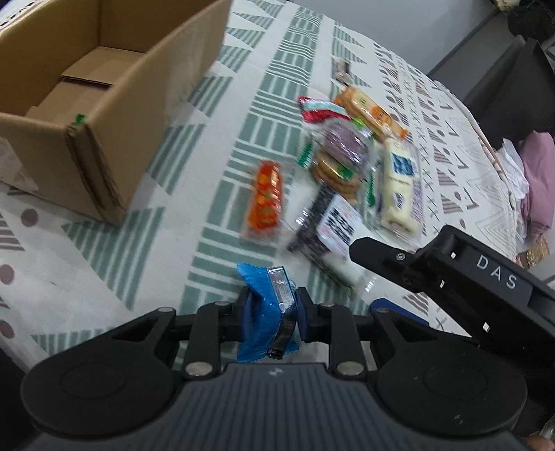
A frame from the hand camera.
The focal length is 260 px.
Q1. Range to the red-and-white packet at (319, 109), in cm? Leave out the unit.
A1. 24.4

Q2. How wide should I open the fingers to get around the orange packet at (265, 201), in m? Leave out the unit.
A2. 0.021

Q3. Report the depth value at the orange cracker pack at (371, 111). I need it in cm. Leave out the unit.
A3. 27.0

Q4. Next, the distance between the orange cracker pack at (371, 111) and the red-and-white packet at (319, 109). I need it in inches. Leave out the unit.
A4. 3.0

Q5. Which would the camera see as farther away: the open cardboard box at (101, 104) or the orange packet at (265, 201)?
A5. orange packet

